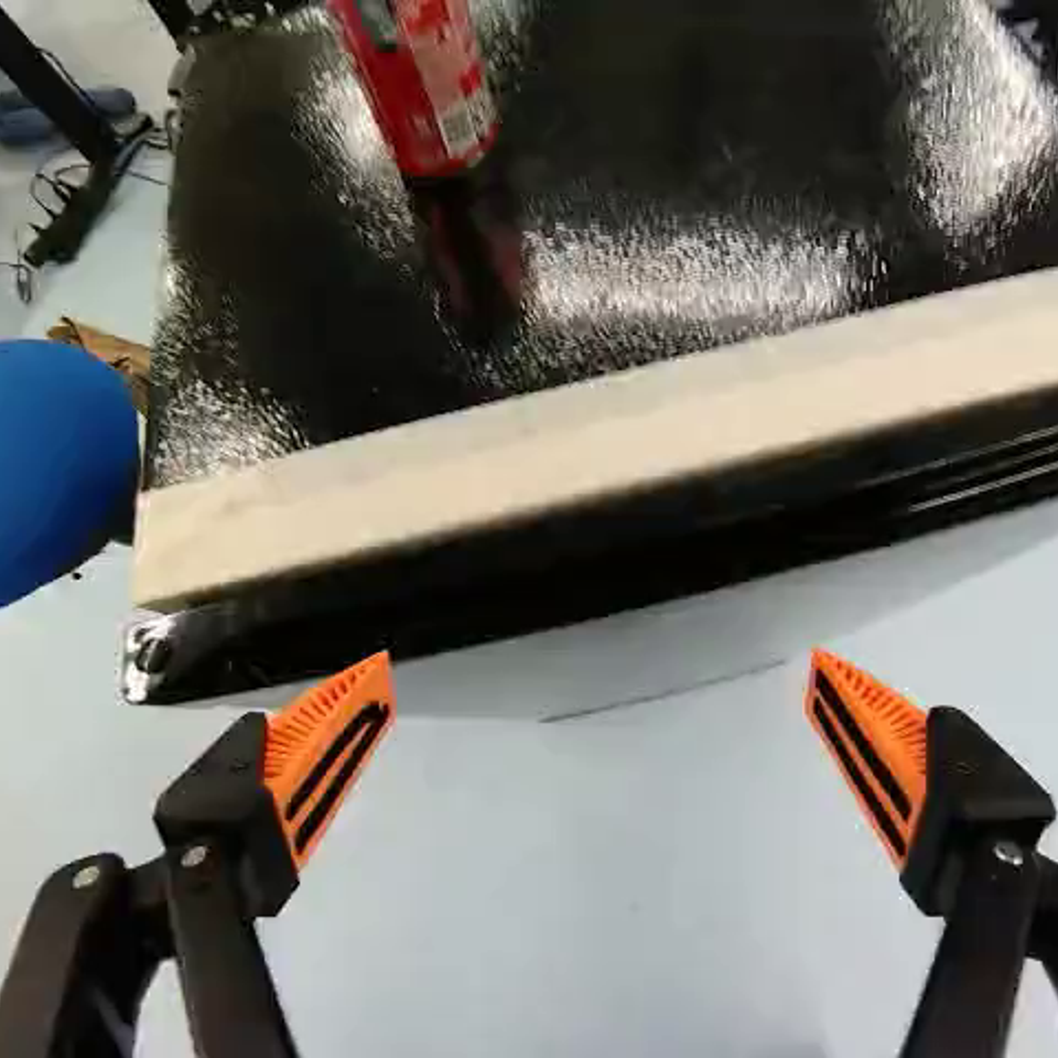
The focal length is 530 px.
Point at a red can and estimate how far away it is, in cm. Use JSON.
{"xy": [413, 45], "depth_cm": 21.2}
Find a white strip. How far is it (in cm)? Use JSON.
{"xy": [737, 406], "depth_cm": 21.0}
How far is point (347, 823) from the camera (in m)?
0.92
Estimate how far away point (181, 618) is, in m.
0.21
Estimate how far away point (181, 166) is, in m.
0.28
